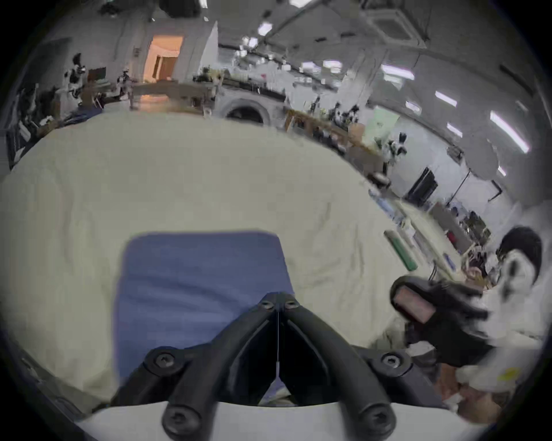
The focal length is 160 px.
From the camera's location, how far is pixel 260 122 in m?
1.235

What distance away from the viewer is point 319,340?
58 millimetres

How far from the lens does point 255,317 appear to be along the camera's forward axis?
0.263ft

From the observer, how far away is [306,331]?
6.5cm

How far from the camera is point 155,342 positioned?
10.1 centimetres
